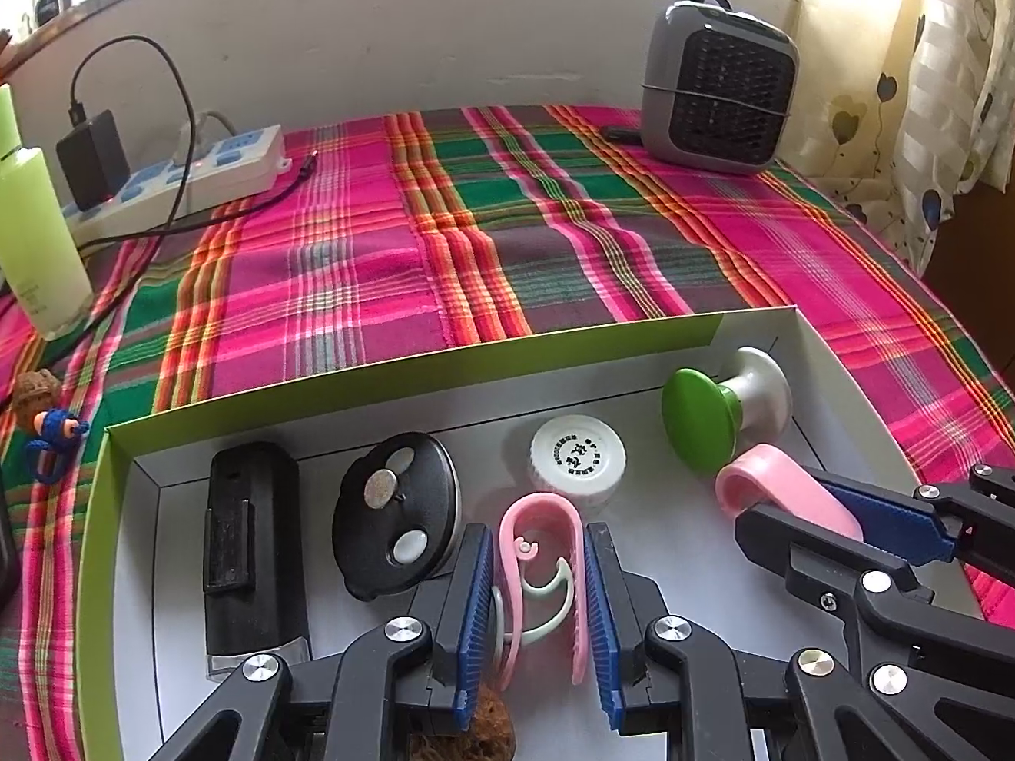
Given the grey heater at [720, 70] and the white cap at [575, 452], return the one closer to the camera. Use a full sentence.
Measured from the camera, the closer of the grey heater at [720, 70] and the white cap at [575, 452] is the white cap.
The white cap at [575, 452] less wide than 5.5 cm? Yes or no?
Yes.
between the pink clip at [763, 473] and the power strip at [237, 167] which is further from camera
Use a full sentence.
Comparing the power strip at [237, 167] and the pink clip at [763, 473], the more distant object is the power strip.
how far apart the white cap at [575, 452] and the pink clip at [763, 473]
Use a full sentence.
Measured point to point, the white cap at [575, 452] and the pink clip at [763, 473] are 2.1 in apart.
